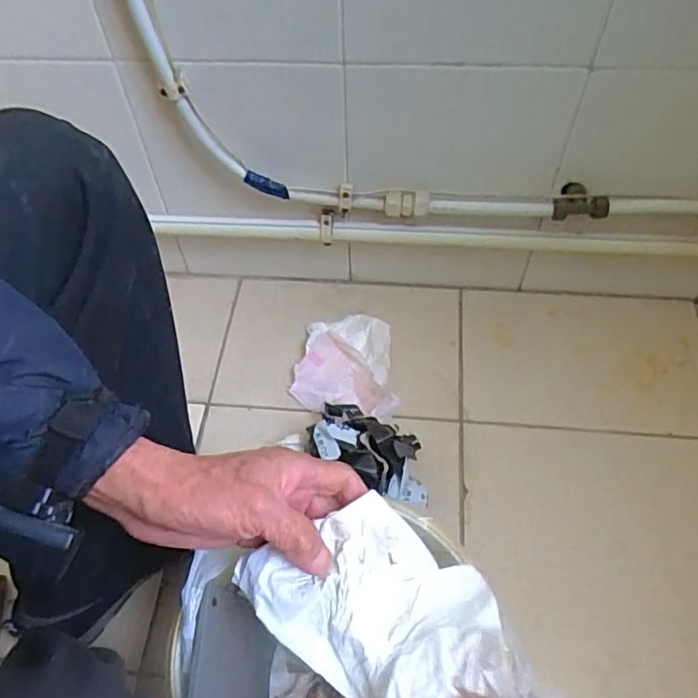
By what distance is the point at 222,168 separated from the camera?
707mm

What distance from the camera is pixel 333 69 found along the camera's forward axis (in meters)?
0.61

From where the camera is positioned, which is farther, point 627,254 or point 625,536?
point 627,254

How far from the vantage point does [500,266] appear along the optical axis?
78.4 centimetres

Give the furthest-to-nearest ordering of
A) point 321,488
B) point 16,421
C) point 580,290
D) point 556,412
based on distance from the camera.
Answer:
1. point 580,290
2. point 556,412
3. point 321,488
4. point 16,421

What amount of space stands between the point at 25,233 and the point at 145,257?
0.10 m

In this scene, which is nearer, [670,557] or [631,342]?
[670,557]

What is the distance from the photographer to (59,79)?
66.9 cm

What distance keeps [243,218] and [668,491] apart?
0.61 metres

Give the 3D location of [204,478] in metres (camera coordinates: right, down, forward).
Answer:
(-0.081, 0.075, 0.311)

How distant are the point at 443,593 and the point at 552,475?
38.4 centimetres

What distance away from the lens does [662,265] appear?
29.57 inches

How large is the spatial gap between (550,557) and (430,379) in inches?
10.32

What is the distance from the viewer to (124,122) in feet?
2.28

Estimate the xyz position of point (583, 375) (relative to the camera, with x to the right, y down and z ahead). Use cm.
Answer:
(30.3, 4.2, 74.6)

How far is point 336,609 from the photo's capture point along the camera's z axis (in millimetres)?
317

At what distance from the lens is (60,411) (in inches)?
11.87

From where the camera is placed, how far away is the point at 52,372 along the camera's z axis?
30.6cm

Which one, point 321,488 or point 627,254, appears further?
point 627,254

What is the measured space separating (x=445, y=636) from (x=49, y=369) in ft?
0.86

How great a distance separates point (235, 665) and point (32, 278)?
286 mm

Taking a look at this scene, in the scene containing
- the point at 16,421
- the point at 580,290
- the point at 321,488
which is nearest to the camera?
the point at 16,421

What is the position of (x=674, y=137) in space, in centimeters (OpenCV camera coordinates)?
(33.7, -21.1, 63.2)
